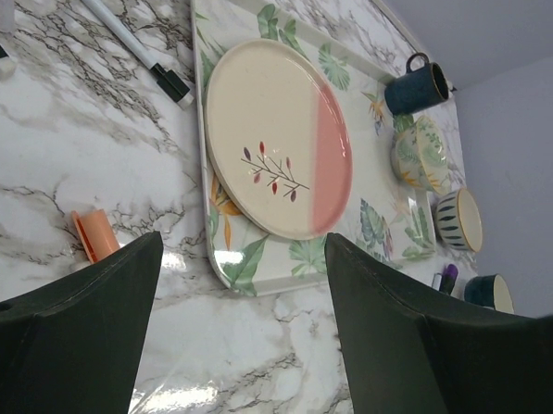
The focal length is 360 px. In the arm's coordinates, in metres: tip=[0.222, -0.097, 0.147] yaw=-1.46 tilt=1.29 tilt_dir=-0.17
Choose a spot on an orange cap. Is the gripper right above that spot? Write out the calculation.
Orange cap: at (94, 231)
Going straight down, the gripper lands at: (113, 268)
Offset right in the image ≈ -0.021 m
Offset up in the image ≈ 0.019 m
Image right, in the arm's axes = (cos(yaw), sin(yaw)) = (cos(-1.46), sin(-1.46)) = (0.111, -0.994)
Image up, in the arm's axes = (-sin(yaw), cos(yaw)) = (0.994, 0.111)
Move = offset right × image right + offset up × image up = -0.021 × (0.111, -0.994) + 0.019 × (0.994, 0.111) = (0.017, 0.023) m
Target = tip + move = (0.222, -0.097) + (0.017, 0.023) = (0.239, -0.074) m
Length of the move = √(0.017² + 0.023²) = 0.029 m
Lined up (within 0.02 m)? 0.029 ≥ 0.02, so no
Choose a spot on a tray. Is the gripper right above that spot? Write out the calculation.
Tray: at (387, 217)
Going straight down, the gripper lands at: (113, 268)
Offset right in the image ≈ 0.375 m
Offset up in the image ≈ 0.097 m
Image right, in the arm's axes = (cos(yaw), sin(yaw)) = (cos(-1.46), sin(-1.46)) = (0.111, -0.994)
Image up, in the arm's axes = (-sin(yaw), cos(yaw)) = (0.994, 0.111)
Move = offset right × image right + offset up × image up = 0.375 × (0.111, -0.994) + 0.097 × (0.994, 0.111) = (0.138, -0.362) m
Target = tip + move = (0.222, -0.097) + (0.138, -0.362) = (0.360, -0.459) m
Length of the move = √(0.138² + (-0.362)²) = 0.387 m
Lined up (within 0.02 m)? 0.387 ≥ 0.02, so no
